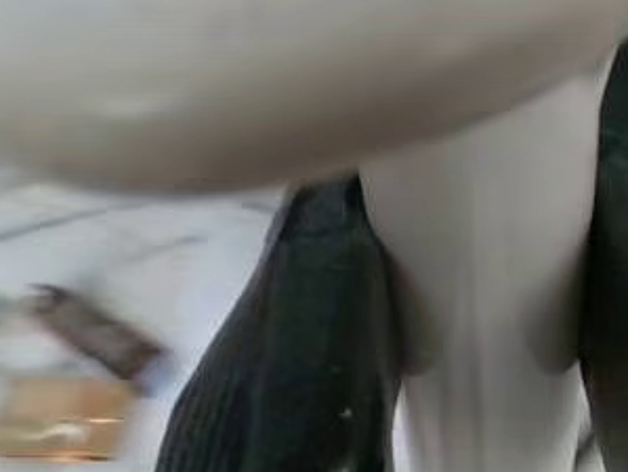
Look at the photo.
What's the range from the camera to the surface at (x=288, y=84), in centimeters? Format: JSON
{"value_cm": 7.7}
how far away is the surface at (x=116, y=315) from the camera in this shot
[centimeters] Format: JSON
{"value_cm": 104.5}
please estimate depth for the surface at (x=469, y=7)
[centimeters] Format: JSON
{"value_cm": 7.2}
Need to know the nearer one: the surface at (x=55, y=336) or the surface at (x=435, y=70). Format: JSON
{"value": "surface at (x=435, y=70)"}
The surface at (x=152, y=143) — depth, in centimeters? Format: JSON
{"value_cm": 8.0}
